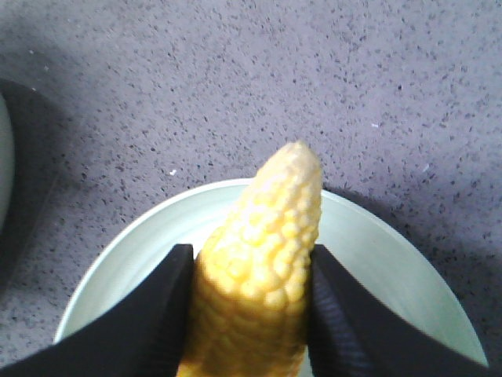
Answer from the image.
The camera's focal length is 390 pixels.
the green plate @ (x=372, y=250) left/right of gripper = right
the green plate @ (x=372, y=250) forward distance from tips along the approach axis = 4.8 centimetres
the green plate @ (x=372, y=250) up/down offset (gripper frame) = down 2.2 centimetres
